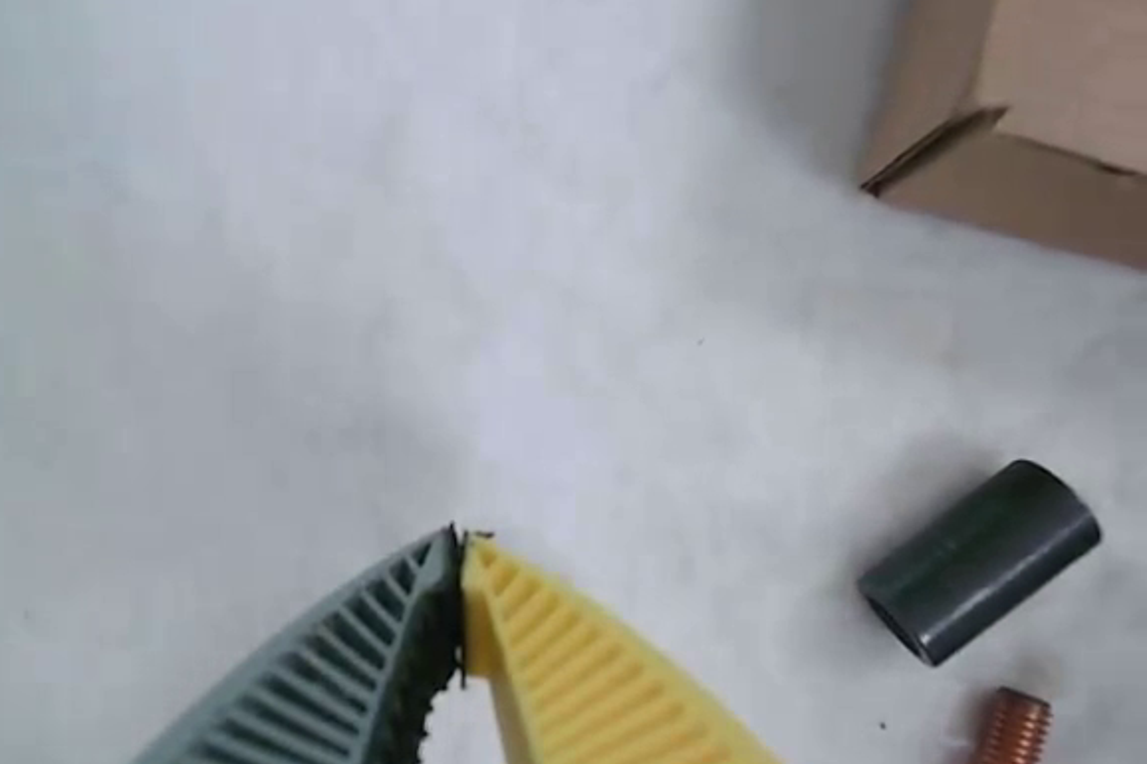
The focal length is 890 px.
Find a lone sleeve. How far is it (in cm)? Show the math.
Pixel: (977, 560)
Endpoints: (888, 628), (1070, 489)
Span in the image = sqrt((1070 - 888)**2 + (628 - 489)**2) = 229 px
True span ~ 3.5 cm
Distance = focal length * true span / span in the image = 890 * 3.5 / 229 = 13.6 cm
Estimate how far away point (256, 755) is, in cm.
8.4
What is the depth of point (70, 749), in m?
0.158
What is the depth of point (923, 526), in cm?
15.6
